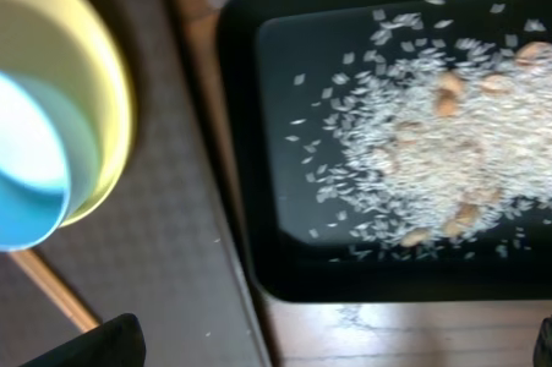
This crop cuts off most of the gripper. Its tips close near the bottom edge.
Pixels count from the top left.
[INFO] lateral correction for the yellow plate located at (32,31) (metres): 0.20 left
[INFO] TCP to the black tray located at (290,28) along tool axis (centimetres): 20
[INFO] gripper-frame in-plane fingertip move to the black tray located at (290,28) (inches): 1 left; 3 up
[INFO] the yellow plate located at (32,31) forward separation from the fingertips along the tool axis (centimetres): 21
